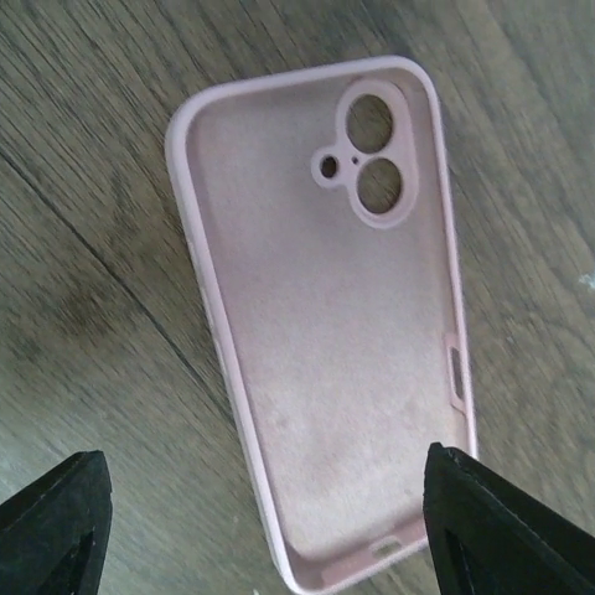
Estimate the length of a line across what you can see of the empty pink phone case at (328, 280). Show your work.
True size ≈ 15.5 cm
Opposite edges: (292, 73), (380, 571)
Size in the image = √((380 − 292)² + (571 − 73)²) = 506 px
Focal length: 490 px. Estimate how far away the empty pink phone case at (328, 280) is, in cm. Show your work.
Depth = focal length × true size ÷ size in the image = 490 × 15.5 ÷ 506 = 15.0 cm
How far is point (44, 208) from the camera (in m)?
0.114
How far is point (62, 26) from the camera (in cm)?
10.8
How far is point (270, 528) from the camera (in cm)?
14.6
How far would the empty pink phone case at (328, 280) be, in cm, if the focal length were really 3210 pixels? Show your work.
Depth = focal length × true size ÷ size in the image = 3210 × 15.5 ÷ 506 = 98.3 cm
